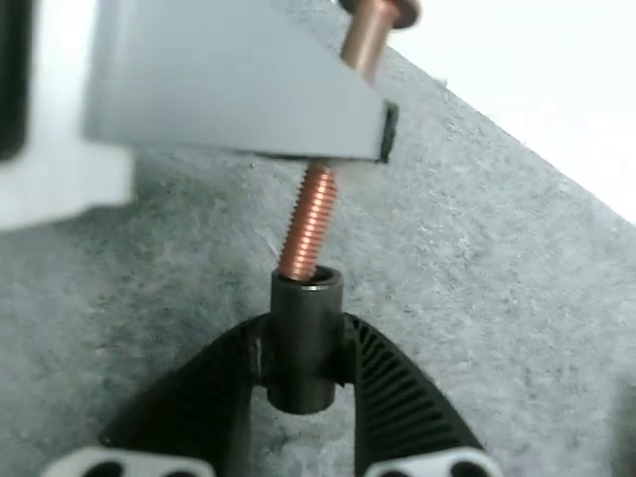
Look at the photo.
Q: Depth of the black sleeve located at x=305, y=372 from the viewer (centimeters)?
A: 11.2
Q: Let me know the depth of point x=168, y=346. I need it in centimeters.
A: 19.4
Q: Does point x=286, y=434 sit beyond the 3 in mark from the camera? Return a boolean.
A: True
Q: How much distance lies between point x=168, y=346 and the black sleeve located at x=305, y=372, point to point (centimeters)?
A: 10.4
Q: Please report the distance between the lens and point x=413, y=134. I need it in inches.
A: 15.0
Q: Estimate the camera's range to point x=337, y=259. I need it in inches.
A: 10.1
